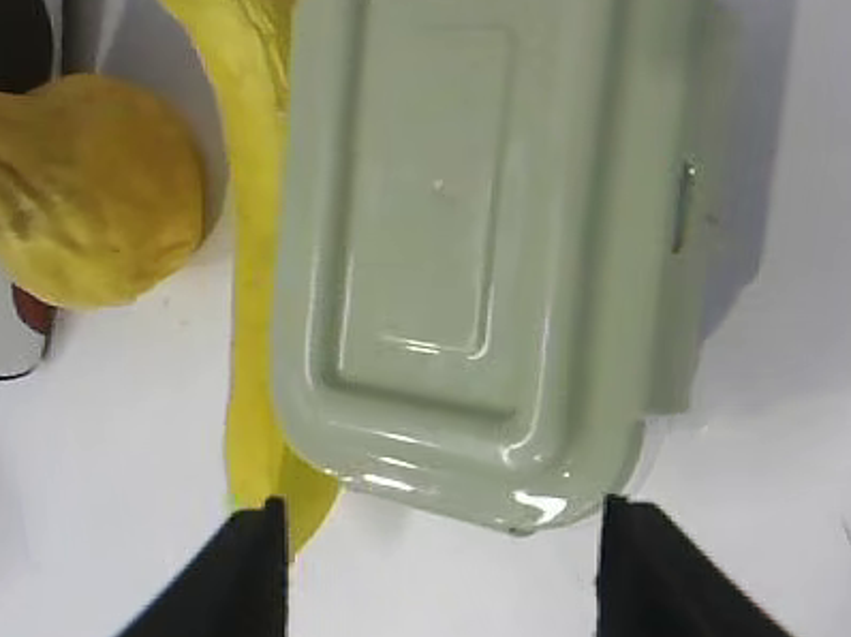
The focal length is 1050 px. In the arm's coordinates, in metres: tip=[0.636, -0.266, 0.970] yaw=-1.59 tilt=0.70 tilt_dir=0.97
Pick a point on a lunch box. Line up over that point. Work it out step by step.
Lunch box: pixel (484, 202)
Where the gripper would land: (801, 424)
Offset right in the picture ≈ -0.051 m
Offset up in the picture ≈ 0.051 m
Picture right, in the arm's axes = (cos(yaw), sin(yaw)) = (cos(-1.59), sin(-1.59)) = (-0.019, -1.000)
Picture up, in the arm's axes = (-sin(yaw), cos(yaw)) = (1.000, -0.019)
Move = offset right × picture right + offset up × picture up = -0.051 × (-0.019, -1.000) + 0.051 × (1.000, -0.019) = (0.052, 0.050) m
New position = tip + move = (0.636, -0.266) + (0.052, 0.050) = (0.688, -0.216) m
Distance to move = √(0.052² + 0.050²) = 0.072 m
Already lined up (within 0.02 m)? 0.072 ≥ 0.02, so no
